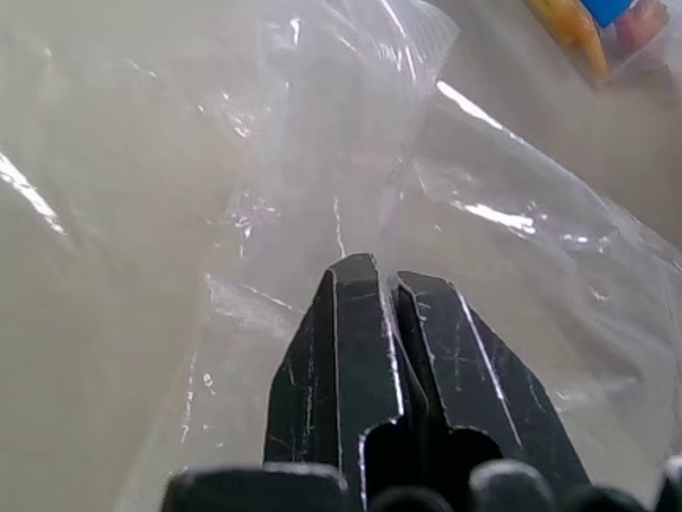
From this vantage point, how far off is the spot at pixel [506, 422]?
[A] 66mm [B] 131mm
A
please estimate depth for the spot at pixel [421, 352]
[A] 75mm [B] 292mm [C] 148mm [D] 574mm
A
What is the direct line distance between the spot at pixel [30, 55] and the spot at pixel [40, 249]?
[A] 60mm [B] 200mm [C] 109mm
A
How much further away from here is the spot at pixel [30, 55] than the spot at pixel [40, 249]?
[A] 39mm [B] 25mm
B
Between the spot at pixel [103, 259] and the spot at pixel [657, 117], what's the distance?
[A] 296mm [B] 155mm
A
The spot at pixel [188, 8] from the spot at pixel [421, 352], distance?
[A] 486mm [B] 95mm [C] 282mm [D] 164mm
D
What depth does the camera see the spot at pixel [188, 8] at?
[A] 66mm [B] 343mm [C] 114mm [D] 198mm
D
